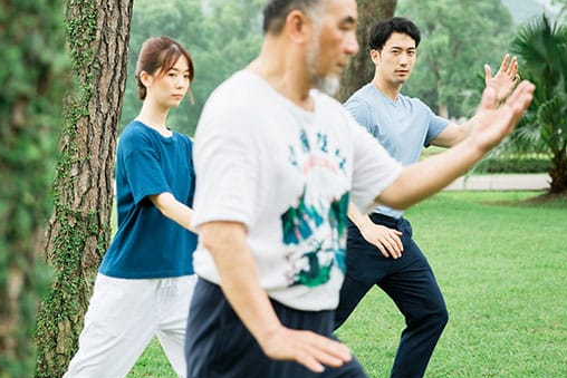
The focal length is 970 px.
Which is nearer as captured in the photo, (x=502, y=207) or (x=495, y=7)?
(x=502, y=207)

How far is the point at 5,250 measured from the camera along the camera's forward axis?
6.56ft

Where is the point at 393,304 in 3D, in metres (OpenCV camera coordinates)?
(1.13, 1.19, 9.98)

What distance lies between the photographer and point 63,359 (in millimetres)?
6448

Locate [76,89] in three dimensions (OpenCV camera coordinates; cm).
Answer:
(-136, -65, 630)

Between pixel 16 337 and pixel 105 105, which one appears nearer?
pixel 16 337

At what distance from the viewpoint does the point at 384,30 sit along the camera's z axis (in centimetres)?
550

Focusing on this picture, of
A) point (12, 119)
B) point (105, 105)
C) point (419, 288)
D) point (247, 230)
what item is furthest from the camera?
point (105, 105)

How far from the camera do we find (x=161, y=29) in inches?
2887

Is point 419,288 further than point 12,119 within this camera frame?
Yes

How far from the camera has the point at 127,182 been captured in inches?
175

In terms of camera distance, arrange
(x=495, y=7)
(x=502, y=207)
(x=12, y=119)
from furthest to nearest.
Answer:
(x=495, y=7)
(x=502, y=207)
(x=12, y=119)

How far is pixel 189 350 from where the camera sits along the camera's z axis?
2830 millimetres

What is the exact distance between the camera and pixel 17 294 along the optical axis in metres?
2.08

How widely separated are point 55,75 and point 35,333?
15.2 ft

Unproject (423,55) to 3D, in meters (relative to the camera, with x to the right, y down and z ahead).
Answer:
(9.11, -8.72, 63.19)

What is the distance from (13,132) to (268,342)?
2.88 ft

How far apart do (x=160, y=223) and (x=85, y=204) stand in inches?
78.5

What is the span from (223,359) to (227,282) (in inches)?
12.4

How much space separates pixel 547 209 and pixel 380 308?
1066 cm

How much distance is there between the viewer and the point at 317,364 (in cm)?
247

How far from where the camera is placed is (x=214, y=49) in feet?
252

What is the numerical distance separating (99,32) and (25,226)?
443 cm
